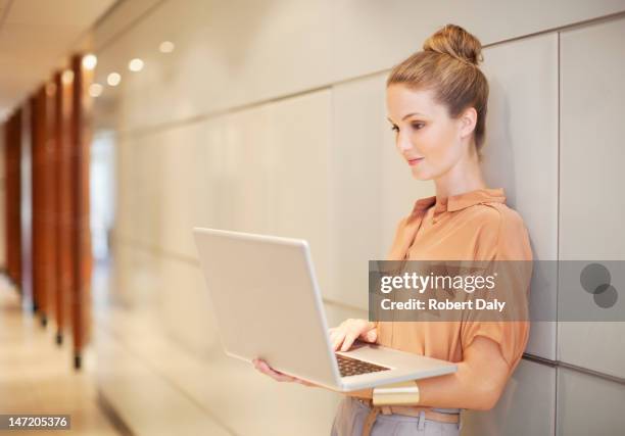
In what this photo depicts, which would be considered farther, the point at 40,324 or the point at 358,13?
the point at 40,324

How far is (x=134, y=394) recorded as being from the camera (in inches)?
187

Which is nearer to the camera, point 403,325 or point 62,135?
point 403,325

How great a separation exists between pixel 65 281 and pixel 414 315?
6.34 m

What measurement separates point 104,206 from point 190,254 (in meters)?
2.38

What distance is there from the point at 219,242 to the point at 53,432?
3.34 metres

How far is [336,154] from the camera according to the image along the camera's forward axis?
2.53 metres

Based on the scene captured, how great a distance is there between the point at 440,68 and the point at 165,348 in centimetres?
297

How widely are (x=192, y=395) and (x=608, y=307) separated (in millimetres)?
2711

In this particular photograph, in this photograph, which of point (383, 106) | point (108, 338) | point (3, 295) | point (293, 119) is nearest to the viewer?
point (383, 106)

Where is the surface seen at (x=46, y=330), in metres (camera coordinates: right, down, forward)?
(-3.00, 1.27, 8.54)

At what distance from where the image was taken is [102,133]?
5.68 metres

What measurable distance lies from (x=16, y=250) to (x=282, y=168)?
9.67 metres

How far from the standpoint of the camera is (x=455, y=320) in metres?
1.64

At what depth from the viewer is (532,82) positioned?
5.42 feet

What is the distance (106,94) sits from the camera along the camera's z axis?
538 cm

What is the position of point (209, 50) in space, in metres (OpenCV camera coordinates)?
(-0.48, -0.78, 3.52)

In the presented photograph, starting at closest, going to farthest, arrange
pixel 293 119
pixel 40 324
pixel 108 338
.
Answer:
pixel 293 119 → pixel 108 338 → pixel 40 324

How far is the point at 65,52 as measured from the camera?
662 centimetres

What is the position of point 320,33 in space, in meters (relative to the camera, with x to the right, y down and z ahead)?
(0.03, -0.64, 2.62)

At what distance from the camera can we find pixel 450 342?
1663 millimetres

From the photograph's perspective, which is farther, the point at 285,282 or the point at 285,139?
the point at 285,139

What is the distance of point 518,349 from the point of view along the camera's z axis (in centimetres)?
159
